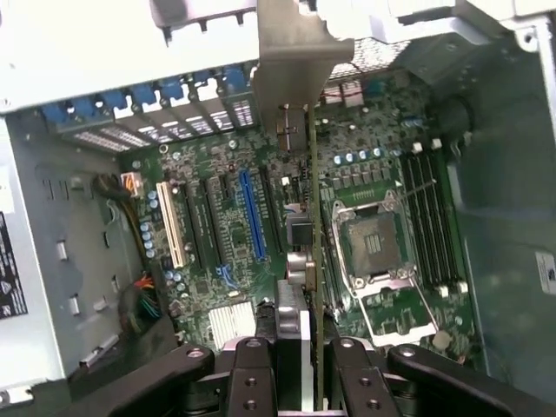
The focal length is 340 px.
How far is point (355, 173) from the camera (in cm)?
34.8
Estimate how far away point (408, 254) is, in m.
0.350
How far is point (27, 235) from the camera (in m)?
0.203
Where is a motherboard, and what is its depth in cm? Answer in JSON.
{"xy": [217, 197], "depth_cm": 34.7}
